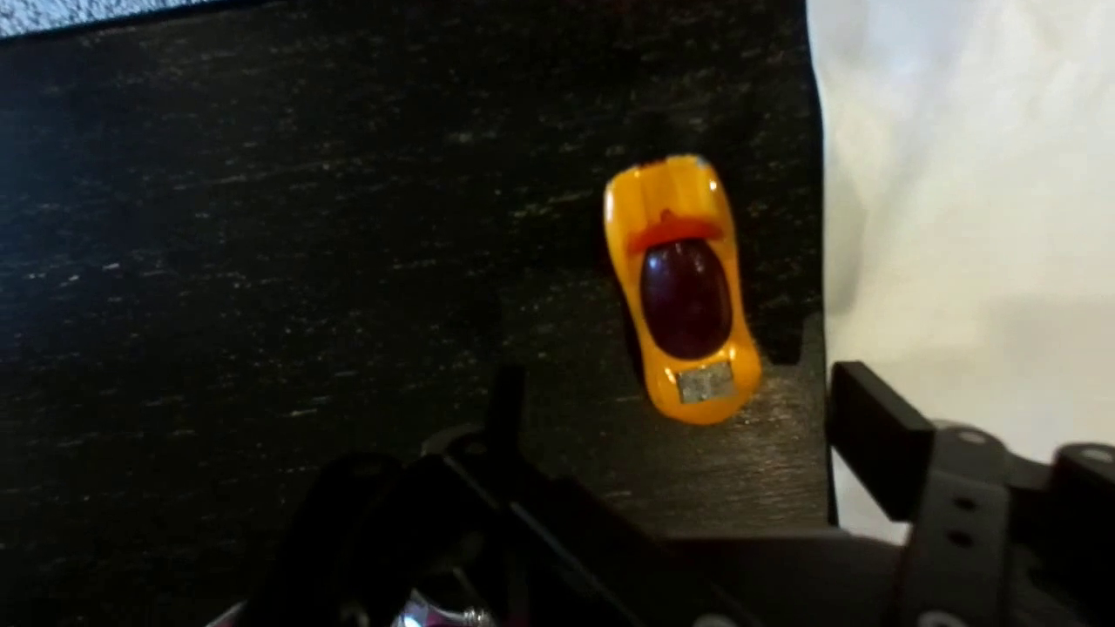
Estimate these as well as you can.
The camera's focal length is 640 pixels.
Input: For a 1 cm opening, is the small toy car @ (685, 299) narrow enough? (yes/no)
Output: No
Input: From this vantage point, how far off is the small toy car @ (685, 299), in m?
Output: About 0.16 m
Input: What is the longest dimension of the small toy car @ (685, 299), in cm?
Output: About 7 cm
